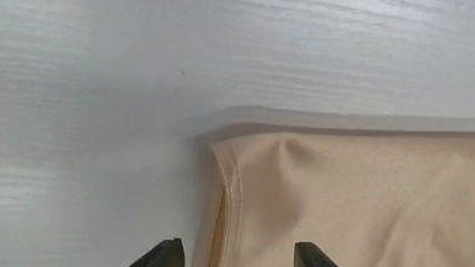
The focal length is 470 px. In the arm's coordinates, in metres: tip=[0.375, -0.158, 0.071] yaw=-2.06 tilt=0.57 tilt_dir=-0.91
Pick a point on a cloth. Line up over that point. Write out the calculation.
Cloth: pixel (473, 233)
Going straight down, the gripper lands at: (208, 189)
Error right in the picture ~ 0.139 m
Error up in the picture ~ -0.038 m
Picture right, in the arm's axes = (cos(yaw), sin(yaw)) = (cos(-2.06), sin(-2.06)) = (-0.470, -0.883)
Picture up, in the arm's axes = (-sin(yaw), cos(yaw)) = (0.883, -0.470)
Move = error right * picture right + error up * picture up = 0.139 * (-0.470, -0.883) + (-0.038) * (0.883, -0.470) = (-0.099, -0.105) m
Target = tip + move = (0.375, -0.158) + (-0.099, -0.105) = (0.276, -0.263) m
Length of the move = sqrt((-0.099)**2 + (-0.105)**2) = 0.144 m
Lined up already (within 0.02 m)? 0.144 >= 0.02, so no
